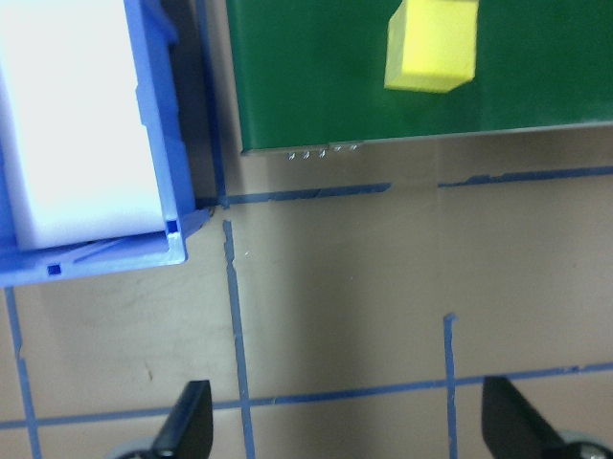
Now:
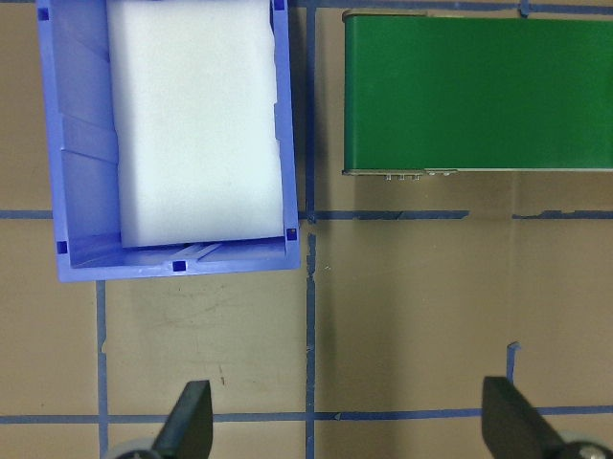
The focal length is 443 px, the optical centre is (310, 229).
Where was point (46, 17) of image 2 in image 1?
out of view
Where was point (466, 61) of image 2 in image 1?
out of view
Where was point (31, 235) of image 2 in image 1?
out of view
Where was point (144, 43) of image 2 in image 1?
out of view
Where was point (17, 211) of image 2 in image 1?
out of view
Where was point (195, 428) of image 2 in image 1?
on the gripper
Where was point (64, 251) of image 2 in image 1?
out of view
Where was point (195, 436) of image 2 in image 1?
on the gripper
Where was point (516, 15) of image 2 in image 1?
out of view
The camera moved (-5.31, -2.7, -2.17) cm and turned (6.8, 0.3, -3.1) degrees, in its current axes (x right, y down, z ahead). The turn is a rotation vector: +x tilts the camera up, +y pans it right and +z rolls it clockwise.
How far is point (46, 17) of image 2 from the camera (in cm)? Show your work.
In image 1: out of view, so can't triangulate
Estimated depth ≈ 36.4 cm
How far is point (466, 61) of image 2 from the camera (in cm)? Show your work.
In image 1: out of view, so can't triangulate
Estimated depth ≈ 43.7 cm
